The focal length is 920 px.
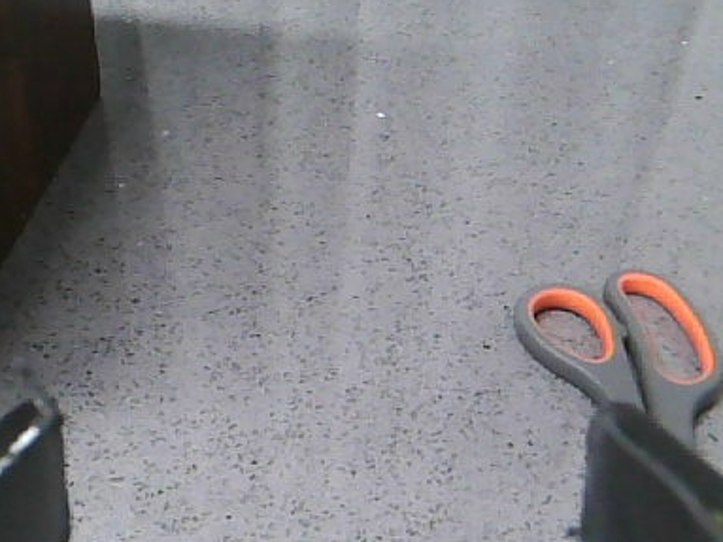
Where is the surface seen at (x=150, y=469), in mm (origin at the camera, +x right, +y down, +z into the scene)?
(-74, 69, 326)

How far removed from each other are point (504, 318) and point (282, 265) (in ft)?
0.33

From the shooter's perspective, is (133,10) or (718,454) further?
(133,10)

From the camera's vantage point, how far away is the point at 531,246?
43.4 centimetres

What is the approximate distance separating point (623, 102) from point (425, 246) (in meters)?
0.19

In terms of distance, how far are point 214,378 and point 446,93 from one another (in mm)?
254

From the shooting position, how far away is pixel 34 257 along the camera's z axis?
0.41 meters

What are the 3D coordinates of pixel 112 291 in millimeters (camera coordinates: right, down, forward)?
(-106, 9, 392)

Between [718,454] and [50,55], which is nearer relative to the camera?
[718,454]

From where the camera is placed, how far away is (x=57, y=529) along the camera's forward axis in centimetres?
11.0

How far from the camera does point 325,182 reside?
46.4 cm

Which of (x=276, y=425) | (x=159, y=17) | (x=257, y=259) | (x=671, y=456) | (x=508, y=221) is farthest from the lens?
(x=159, y=17)

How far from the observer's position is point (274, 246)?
42.2 centimetres

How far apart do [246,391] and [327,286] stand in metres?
0.07

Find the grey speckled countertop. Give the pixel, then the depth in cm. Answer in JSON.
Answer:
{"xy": [350, 214], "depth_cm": 44.4}

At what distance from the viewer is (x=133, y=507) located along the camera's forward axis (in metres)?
0.32

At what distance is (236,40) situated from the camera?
572 millimetres

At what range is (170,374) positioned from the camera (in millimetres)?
360
